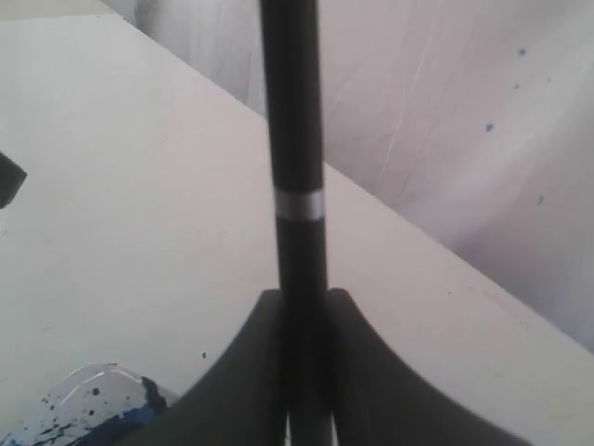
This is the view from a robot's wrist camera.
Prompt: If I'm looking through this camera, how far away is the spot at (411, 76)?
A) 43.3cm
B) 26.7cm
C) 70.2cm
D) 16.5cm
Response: C

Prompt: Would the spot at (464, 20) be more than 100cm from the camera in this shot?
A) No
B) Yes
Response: A

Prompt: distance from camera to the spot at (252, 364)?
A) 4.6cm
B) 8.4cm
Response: B

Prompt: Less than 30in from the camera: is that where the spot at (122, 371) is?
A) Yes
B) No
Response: A

